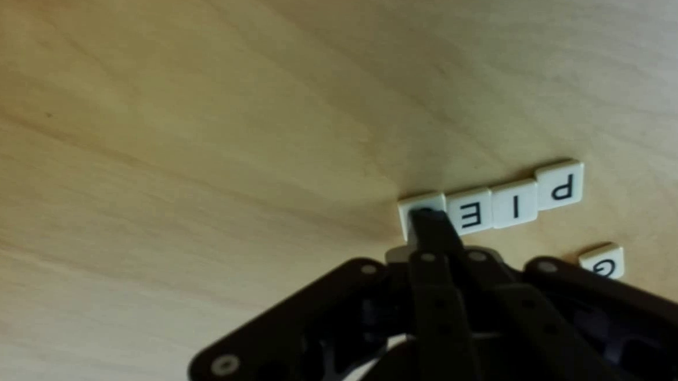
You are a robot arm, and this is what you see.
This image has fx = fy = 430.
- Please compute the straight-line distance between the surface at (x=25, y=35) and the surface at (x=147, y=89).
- 3.5cm
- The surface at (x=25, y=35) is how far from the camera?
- 13.1cm
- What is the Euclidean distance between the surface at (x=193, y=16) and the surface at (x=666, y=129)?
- 18.0cm
